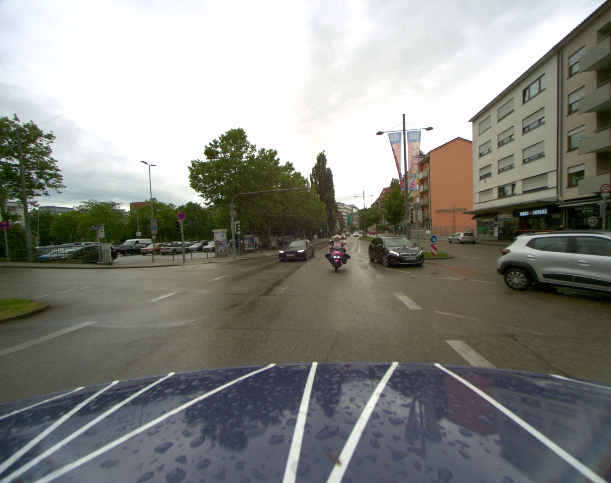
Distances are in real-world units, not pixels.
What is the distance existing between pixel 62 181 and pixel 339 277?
27.4 metres

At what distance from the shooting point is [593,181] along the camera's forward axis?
50.8 feet

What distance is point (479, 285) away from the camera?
7315 millimetres

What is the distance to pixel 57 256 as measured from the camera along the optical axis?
1754 cm

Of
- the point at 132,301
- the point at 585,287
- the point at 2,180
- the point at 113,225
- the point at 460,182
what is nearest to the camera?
the point at 585,287

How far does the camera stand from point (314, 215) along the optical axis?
48.5 meters

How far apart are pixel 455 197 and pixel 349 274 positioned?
47.1 m

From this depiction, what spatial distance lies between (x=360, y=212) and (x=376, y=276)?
4578 centimetres

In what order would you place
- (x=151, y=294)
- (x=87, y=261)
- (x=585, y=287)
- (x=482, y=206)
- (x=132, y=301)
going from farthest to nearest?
(x=482, y=206)
(x=87, y=261)
(x=151, y=294)
(x=132, y=301)
(x=585, y=287)

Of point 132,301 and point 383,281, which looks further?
point 383,281

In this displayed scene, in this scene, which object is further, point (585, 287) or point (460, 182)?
point (460, 182)

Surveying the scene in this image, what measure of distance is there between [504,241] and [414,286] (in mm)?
26414

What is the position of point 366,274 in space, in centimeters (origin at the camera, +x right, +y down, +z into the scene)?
(275, 145, 1041)

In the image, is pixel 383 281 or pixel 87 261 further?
pixel 87 261

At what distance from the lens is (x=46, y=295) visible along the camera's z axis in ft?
27.4

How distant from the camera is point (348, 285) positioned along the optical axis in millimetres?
8404

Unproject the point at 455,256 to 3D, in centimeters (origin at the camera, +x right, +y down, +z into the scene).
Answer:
(986, 98, 1514)

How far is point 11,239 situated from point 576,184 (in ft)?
146

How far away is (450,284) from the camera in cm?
768

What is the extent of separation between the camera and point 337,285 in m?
8.51

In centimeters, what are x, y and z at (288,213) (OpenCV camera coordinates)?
(-254, -429, 3652)

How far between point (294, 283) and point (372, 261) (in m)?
6.71

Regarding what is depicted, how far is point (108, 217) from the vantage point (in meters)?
76.0
